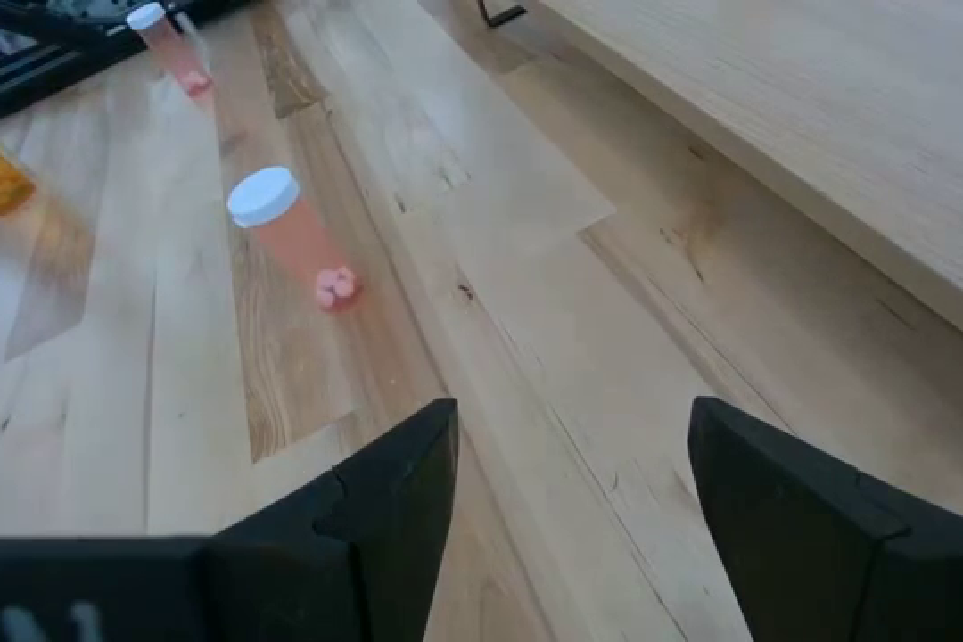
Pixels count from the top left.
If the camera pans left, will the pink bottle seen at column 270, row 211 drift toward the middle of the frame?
yes
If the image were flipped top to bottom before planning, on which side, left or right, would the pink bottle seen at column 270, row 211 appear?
left
